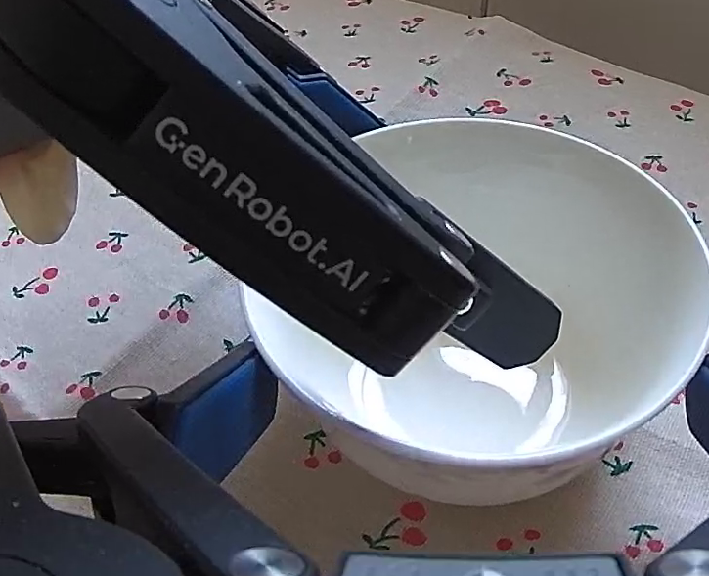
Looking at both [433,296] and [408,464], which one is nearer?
[433,296]

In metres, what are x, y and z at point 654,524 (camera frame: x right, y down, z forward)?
(0.072, 0.061, 0.165)

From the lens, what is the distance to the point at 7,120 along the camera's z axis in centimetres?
10.9

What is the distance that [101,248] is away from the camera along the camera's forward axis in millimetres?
251

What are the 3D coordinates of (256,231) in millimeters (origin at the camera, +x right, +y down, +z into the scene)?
(-12, -6, 86)

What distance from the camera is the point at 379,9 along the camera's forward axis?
1.233 feet

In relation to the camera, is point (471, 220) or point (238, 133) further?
point (471, 220)

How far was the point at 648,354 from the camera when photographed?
149 millimetres

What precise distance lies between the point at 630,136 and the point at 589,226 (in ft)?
0.440

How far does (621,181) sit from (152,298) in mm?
149

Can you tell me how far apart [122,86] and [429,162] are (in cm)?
11.6

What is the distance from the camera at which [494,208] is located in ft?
0.611

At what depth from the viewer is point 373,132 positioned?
0.192 metres

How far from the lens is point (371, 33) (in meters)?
0.355

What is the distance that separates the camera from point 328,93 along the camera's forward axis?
192mm

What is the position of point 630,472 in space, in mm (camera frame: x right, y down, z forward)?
(69, 49, 174)

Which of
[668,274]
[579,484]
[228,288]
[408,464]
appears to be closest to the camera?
[408,464]

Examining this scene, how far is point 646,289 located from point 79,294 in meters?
0.178

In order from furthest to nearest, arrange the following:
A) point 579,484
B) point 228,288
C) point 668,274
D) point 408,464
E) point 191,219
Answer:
point 228,288, point 579,484, point 668,274, point 408,464, point 191,219

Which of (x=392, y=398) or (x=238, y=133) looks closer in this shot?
(x=238, y=133)

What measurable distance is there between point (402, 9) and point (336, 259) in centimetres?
32.1

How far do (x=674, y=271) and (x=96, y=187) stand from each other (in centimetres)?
21.7

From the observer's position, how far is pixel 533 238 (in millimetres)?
184
